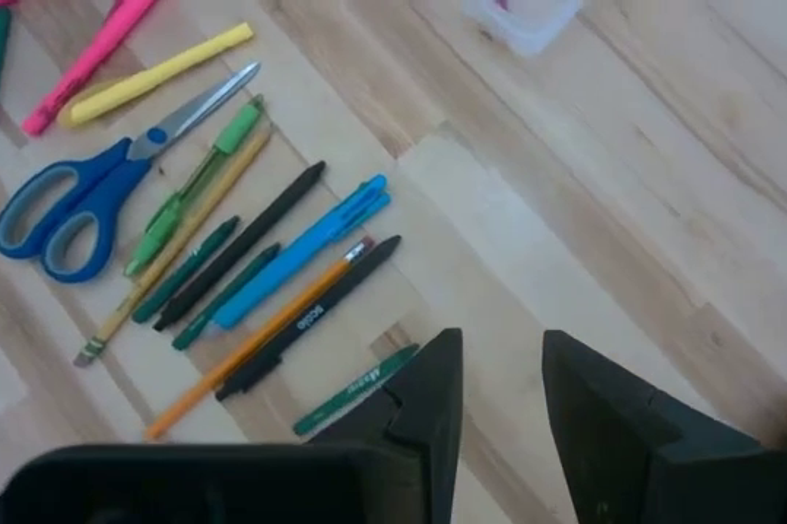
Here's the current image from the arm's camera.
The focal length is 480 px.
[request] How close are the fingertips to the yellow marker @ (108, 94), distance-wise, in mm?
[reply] 339 mm
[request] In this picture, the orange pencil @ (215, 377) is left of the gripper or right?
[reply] left
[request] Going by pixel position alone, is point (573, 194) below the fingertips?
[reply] no
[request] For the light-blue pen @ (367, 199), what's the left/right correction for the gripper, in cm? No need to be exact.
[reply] left 7 cm
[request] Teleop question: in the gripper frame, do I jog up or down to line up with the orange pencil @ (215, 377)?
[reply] down
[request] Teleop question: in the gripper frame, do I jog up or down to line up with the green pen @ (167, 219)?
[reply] down
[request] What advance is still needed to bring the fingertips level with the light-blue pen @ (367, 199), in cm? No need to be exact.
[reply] 19 cm
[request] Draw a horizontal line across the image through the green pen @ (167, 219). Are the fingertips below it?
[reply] yes
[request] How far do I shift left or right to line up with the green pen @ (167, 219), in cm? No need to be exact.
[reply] left 19 cm
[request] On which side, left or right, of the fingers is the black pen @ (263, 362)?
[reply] left
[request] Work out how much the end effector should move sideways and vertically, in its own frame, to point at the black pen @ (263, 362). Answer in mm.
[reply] left 127 mm, then down 98 mm
